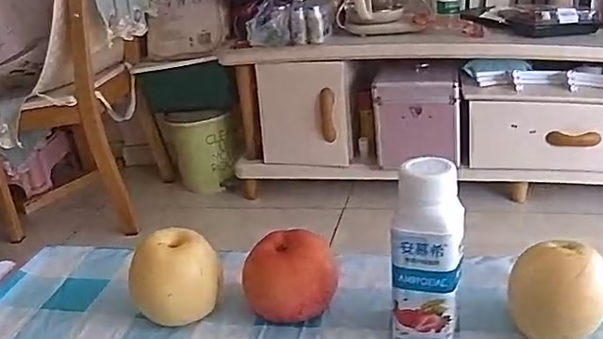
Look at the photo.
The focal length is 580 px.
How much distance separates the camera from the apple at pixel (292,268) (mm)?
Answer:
447 mm
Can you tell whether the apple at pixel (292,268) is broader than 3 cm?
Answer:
yes
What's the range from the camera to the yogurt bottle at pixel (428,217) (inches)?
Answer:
14.8 in
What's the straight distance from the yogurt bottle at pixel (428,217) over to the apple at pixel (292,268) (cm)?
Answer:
12.0 cm
